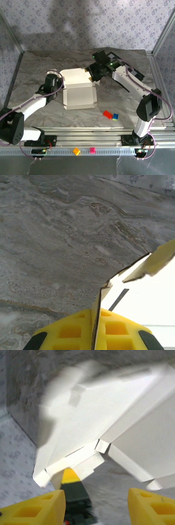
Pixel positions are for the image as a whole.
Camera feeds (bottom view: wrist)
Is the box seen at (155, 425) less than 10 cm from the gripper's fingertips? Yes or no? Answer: no
